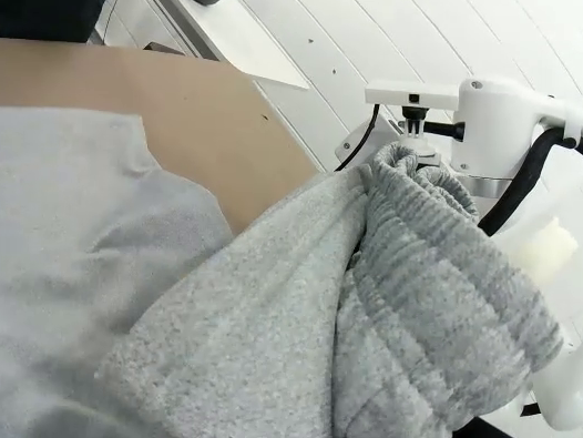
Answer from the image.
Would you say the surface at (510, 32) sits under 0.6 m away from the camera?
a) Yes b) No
b
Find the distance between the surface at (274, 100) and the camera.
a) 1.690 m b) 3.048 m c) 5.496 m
a
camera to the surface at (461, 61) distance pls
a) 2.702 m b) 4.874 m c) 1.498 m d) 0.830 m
c
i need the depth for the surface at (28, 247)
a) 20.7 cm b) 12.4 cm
a
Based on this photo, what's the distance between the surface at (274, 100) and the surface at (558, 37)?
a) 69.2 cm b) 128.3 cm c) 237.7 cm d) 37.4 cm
b
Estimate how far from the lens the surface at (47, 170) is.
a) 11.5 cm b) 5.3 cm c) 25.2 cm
c
